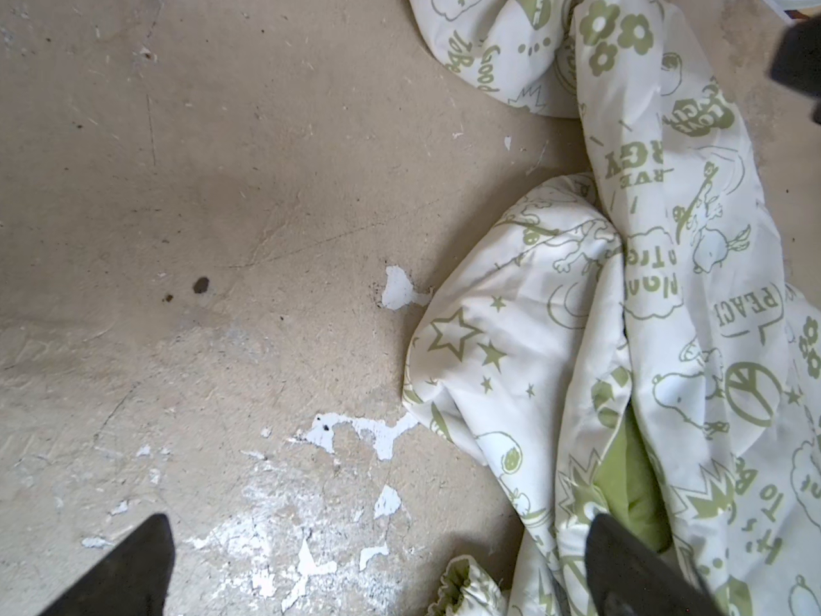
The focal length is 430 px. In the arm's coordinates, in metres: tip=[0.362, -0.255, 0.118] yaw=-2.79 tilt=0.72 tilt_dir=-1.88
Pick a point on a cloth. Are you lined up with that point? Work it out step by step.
Cloth: at (619, 305)
Spot straight below the gripper: (266, 441)
Error right in the image: about 0.144 m
Error up in the image: about 0.054 m
Image right, in the arm's axes = (cos(yaw), sin(yaw)) = (cos(-2.79), sin(-2.79)) = (-0.939, -0.344)
Image up, in the arm's axes = (-sin(yaw), cos(yaw)) = (0.344, -0.939)
Move = error right * image right + error up * image up = 0.144 * (-0.939, -0.344) + 0.054 * (0.344, -0.939) = (-0.117, -0.100) m
Goal = tip + move = (0.362, -0.255) + (-0.117, -0.100) = (0.245, -0.355) m
Length of the move = sqrt((-0.117)^2 + (-0.100)^2) = 0.154 m
Lined up (within 0.02 m)? 0.154 >= 0.02, so no
